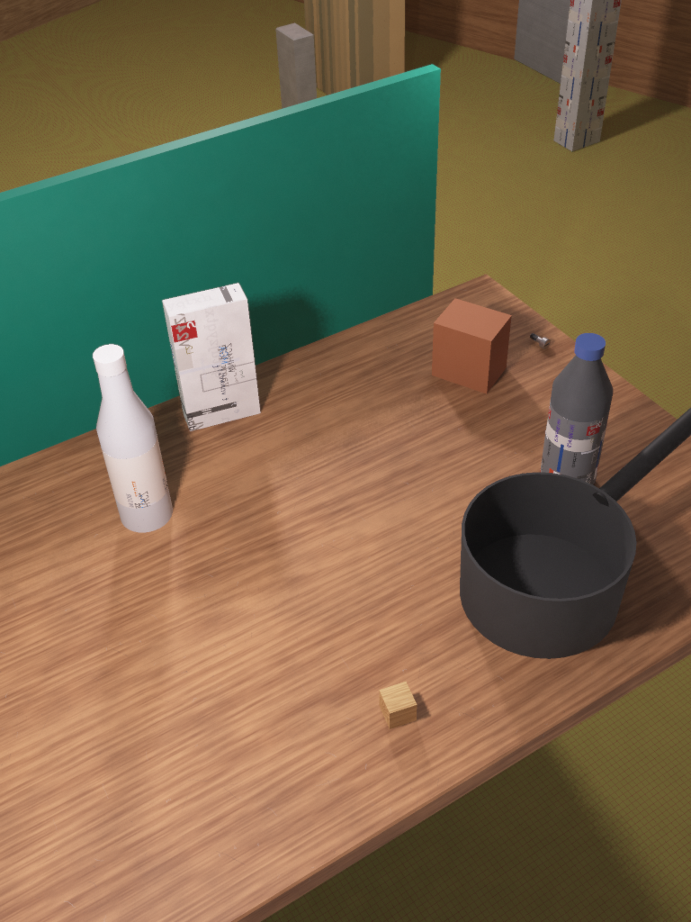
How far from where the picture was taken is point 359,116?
1394mm

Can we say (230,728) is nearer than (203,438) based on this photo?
Yes

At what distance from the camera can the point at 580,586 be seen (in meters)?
1.070

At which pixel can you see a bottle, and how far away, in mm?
(578, 413), 1072 mm

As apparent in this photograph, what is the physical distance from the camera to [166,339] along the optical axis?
1.442 m

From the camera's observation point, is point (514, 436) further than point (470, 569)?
Yes

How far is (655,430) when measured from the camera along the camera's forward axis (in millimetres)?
1245

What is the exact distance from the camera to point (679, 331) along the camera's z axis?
2.701m

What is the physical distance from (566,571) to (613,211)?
2322 millimetres

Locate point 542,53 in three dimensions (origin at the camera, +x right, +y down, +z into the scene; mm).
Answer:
(737, -1527, 3823)

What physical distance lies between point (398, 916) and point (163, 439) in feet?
2.932

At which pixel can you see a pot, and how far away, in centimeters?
(552, 555), 110.3 centimeters

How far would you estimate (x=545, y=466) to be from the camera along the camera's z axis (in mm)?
1154

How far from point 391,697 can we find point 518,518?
264 millimetres

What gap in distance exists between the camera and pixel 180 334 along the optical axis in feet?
3.833

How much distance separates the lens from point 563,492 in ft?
3.521

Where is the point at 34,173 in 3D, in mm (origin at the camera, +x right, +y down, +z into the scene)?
(-1047, -968, 3432)

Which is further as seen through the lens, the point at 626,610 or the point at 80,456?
the point at 80,456

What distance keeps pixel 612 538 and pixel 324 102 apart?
70.2cm
